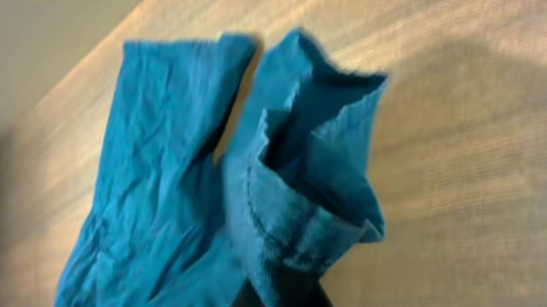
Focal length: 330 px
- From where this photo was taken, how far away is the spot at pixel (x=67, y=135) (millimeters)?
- 608 mm
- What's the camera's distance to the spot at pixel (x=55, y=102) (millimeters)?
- 651 mm
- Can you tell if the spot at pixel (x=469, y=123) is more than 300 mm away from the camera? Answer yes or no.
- no
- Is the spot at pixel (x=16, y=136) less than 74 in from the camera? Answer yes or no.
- yes
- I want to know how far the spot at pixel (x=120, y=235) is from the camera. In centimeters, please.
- 45 cm
